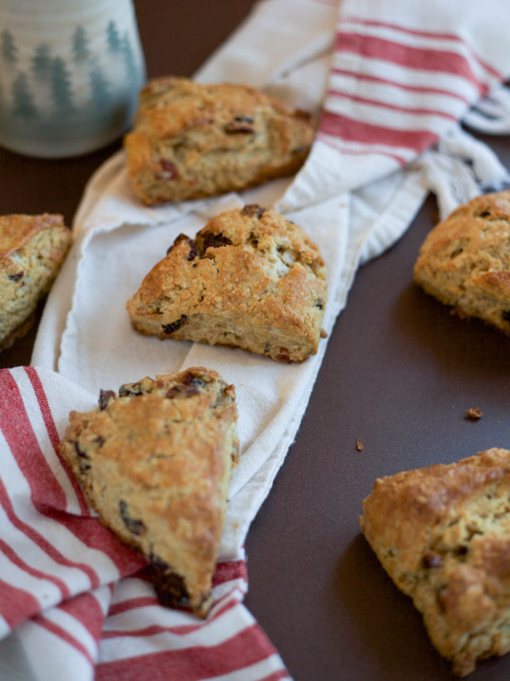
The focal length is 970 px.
Input: Not the length, the width: how wide is the triangular scone seen at [161, 471]? In millimetres, please.
Output: 62
Input: Distance from the triangular scone seen at [161, 471] to the sugar crusted scone top seen at [239, 265]? In millimetres, please.
Output: 110
Input: Which of the triangular scone seen at [161, 471] or the sugar crusted scone top seen at [239, 265] is the shorter distance from the camera?
Output: triangular scone
